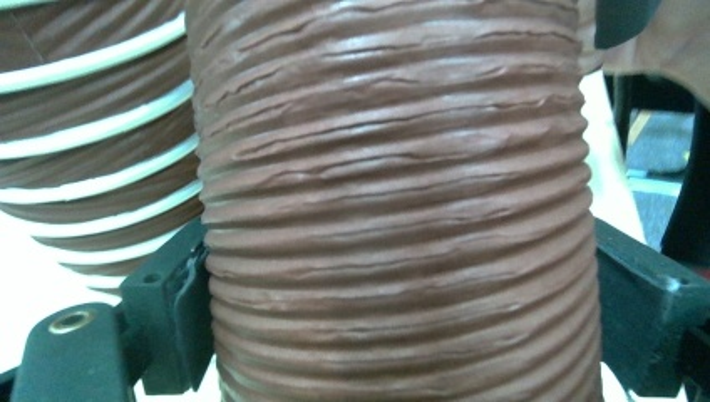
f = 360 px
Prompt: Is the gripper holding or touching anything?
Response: The gripper's jaws are on either side of a brown ridged cylindrical object and appear to be holding it.

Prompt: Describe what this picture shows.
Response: A large brown ridged cylindrical object fills the middle of the view between two dark gripper jaws, with a brown object with white bands at the upper left.

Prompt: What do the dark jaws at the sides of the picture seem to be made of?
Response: Dark plastic or painted metal

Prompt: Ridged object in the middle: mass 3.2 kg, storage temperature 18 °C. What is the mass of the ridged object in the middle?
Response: The ridged object in the middle has a mass of 3.2 kg.

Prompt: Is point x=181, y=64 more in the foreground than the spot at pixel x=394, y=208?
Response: no

